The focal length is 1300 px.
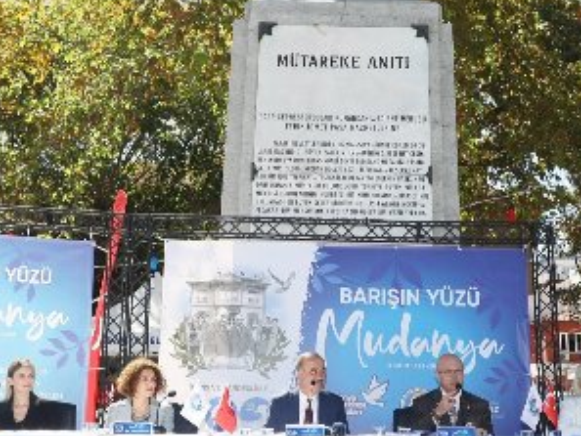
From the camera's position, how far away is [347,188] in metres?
11.6

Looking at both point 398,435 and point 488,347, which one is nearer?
point 398,435

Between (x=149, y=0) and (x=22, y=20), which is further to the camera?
(x=22, y=20)

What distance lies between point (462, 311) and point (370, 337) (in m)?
0.82

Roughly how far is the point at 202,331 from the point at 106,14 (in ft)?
39.9

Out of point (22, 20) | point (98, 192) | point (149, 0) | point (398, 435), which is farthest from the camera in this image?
point (98, 192)

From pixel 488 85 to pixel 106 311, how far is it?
14278 millimetres

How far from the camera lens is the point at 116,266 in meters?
12.6

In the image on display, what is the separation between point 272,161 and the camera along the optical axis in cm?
1163

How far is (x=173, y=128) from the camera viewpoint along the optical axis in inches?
1285

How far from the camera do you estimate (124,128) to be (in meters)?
24.7

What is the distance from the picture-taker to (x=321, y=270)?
11042 mm

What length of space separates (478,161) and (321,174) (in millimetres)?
13588

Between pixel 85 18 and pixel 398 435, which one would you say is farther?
pixel 85 18

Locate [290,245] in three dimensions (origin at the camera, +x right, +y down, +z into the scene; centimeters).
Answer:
(0, 23, 1101)

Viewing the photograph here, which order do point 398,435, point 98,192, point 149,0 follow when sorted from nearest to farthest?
point 398,435, point 149,0, point 98,192

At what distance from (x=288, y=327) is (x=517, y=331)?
1.96 meters

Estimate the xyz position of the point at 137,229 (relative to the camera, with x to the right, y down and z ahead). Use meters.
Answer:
(-1.38, 0.10, 11.78)

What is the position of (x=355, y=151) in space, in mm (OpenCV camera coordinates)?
(579, -597, 11646)

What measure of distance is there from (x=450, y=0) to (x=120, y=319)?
411 inches

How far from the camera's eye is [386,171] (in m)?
11.6

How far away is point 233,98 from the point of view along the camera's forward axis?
1178 centimetres

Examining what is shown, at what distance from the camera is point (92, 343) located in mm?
11634
